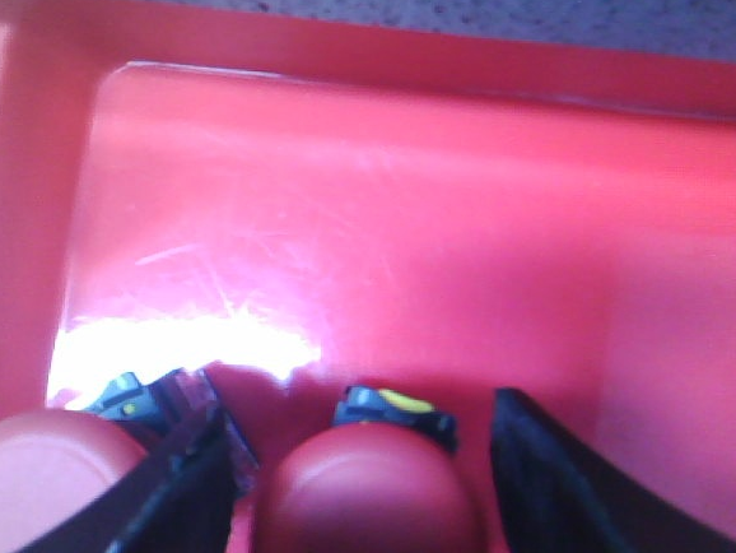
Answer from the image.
Input: Need to know the nearer one: pixel (163, 187) or pixel (344, 472).
Options: pixel (163, 187) | pixel (344, 472)
Output: pixel (344, 472)
Input: What's the range from the camera to pixel (335, 66)?
Options: 27.1cm | 63.9cm | 41.6cm | 17.6cm
Output: 17.6cm
Input: Depth of pixel (103, 413) from the viewer?
Options: 13.6cm | 7.9cm
Output: 13.6cm
Input: Which is nearer in depth, pixel (227, 103) or pixel (395, 14)?
Options: pixel (395, 14) | pixel (227, 103)
Output: pixel (395, 14)
